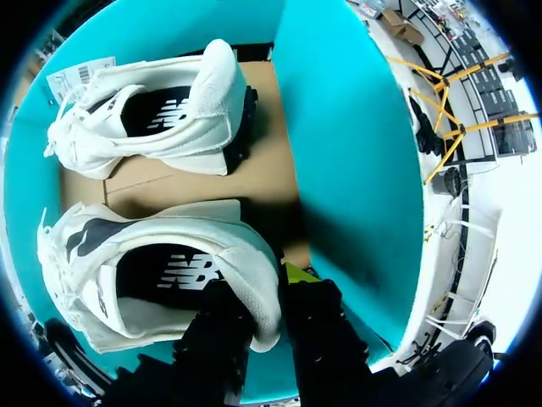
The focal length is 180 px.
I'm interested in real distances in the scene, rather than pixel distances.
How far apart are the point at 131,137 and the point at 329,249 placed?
0.18 meters

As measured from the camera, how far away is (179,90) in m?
0.13

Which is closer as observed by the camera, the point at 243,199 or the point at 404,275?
the point at 404,275

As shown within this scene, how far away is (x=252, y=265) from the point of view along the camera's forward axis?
3.17 inches

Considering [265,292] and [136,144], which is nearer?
[265,292]

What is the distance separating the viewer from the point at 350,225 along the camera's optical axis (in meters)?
0.11

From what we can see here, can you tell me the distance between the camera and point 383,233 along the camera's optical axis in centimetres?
7.5

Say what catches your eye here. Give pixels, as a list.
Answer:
- shoe [161,271]

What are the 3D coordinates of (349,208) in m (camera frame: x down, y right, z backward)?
(0.005, 0.048, -0.104)

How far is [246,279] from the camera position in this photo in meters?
0.07

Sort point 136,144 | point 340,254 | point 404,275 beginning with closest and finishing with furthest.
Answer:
point 404,275
point 136,144
point 340,254

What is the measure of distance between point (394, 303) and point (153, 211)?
0.771 feet

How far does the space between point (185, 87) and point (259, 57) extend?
0.11 meters

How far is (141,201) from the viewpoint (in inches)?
6.83

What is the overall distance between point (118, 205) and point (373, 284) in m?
0.27

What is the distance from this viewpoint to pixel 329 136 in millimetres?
109

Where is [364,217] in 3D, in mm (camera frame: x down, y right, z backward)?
(10, 51, -90)

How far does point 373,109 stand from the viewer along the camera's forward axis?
64mm
